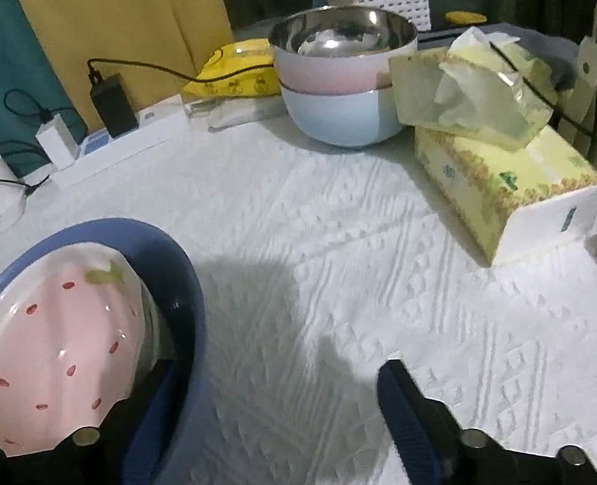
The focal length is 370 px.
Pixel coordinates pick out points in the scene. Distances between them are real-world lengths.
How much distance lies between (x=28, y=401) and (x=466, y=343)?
0.24 metres

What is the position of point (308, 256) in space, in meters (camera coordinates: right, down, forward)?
(0.006, 0.009, 0.239)

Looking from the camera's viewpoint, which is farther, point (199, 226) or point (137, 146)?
point (137, 146)

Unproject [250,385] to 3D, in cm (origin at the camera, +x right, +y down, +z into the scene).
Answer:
(-2.5, 7.7, 18.5)

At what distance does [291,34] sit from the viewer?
0.916 ft

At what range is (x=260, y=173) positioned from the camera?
0.32m

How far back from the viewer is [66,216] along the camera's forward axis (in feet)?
1.11

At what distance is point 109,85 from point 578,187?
43.6 cm

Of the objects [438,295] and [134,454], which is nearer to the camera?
[134,454]

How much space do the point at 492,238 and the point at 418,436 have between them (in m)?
0.15

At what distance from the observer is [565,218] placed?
0.592ft

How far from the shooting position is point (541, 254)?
7.92 inches

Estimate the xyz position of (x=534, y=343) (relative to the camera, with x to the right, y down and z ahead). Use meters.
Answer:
(0.131, 0.053, 0.166)

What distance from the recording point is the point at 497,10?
856 millimetres

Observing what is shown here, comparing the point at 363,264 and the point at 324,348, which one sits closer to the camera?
the point at 324,348

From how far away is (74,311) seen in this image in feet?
0.54

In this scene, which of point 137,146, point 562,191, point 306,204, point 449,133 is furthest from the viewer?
point 137,146

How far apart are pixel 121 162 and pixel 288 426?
355 millimetres

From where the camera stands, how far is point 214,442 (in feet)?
0.54

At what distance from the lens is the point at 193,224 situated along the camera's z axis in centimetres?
28.7

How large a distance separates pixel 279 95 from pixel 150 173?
161 millimetres

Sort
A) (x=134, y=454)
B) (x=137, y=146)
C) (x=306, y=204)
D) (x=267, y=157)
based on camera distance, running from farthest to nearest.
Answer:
(x=137, y=146), (x=267, y=157), (x=306, y=204), (x=134, y=454)

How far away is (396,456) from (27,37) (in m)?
0.57
